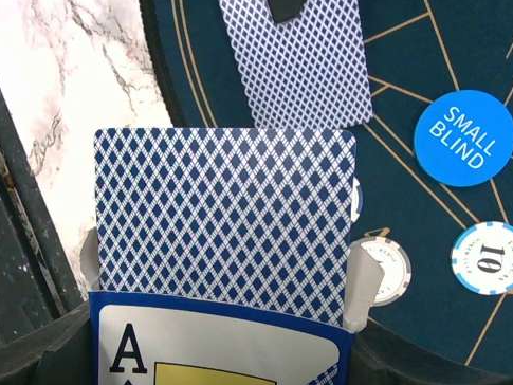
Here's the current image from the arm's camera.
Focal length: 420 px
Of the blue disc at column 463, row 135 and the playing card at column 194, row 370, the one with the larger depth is the blue disc.
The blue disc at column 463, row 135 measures 5cm across.
